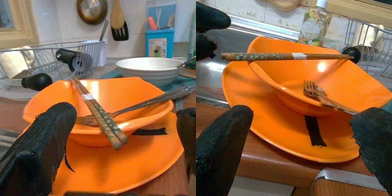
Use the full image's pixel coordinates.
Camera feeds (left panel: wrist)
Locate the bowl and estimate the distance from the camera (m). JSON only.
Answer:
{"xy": [100, 98], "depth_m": 0.301}

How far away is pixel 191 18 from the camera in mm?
605

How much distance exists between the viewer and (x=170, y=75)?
338 millimetres

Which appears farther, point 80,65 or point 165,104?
point 80,65

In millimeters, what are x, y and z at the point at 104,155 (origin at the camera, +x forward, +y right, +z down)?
(196, 7, 69)

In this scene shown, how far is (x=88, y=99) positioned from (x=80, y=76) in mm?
350

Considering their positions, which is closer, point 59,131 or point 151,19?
point 59,131

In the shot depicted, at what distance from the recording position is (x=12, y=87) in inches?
18.37

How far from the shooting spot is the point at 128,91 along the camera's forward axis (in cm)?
28.8

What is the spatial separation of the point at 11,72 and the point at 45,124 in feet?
1.602

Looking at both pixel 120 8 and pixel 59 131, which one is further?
pixel 120 8

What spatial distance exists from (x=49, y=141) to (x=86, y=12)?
79.4 cm

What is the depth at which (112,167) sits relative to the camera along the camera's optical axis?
17.8 cm

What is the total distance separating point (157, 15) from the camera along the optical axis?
62.0 cm

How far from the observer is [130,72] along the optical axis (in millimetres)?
350

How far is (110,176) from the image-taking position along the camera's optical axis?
165 mm

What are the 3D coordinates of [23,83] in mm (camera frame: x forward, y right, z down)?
(426, -186, -36)

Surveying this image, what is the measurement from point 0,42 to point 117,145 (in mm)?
615
